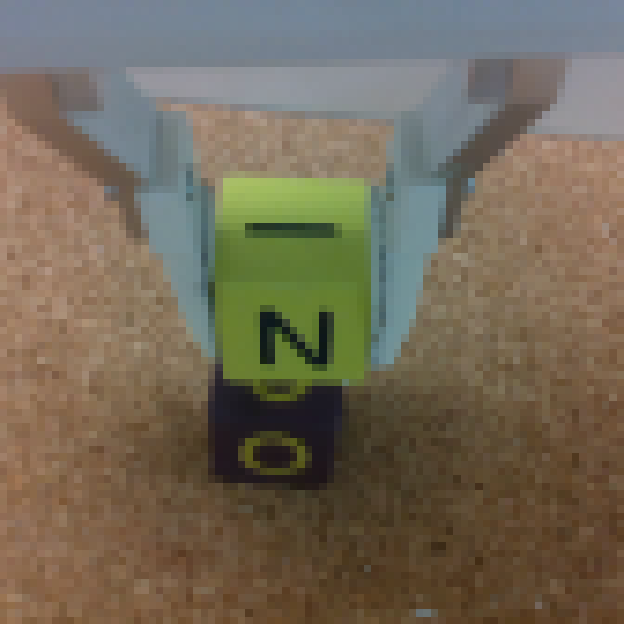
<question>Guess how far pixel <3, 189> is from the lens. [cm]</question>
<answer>Estimated at 28.1 cm.</answer>
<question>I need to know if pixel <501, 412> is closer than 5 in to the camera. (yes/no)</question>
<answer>no</answer>
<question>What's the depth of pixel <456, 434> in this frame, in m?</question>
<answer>The camera is 0.232 m from pixel <456, 434>.</answer>
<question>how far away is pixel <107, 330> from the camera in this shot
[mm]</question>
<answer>Maybe 247 mm.</answer>
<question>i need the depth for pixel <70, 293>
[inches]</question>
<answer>I'd say 10.0 in.</answer>
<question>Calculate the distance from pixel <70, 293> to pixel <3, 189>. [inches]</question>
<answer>~2.2 in</answer>
